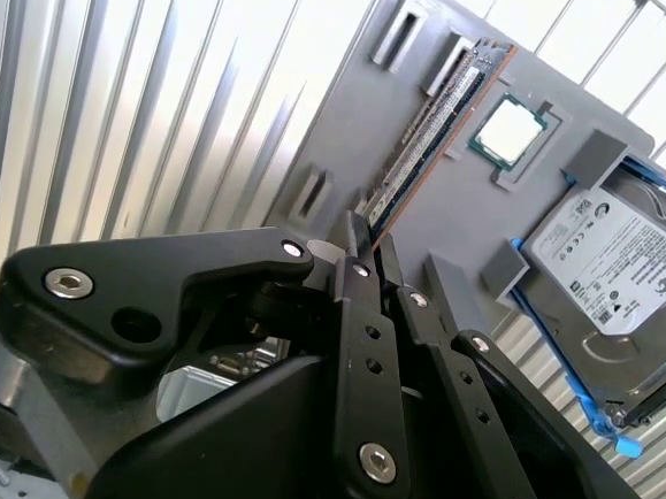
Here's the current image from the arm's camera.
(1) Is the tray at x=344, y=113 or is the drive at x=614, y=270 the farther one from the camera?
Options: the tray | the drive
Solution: the tray
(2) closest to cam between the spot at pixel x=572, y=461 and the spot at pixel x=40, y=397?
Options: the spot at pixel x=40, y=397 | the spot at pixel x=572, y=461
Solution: the spot at pixel x=40, y=397
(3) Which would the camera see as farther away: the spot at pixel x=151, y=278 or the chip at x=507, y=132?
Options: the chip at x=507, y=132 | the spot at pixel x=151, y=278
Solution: the chip at x=507, y=132
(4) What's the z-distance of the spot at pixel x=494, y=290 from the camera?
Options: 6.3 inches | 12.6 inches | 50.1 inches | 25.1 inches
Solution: 12.6 inches
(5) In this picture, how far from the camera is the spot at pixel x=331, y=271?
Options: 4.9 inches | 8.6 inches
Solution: 4.9 inches
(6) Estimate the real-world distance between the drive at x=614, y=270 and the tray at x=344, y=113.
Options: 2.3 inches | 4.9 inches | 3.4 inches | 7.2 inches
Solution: 7.2 inches
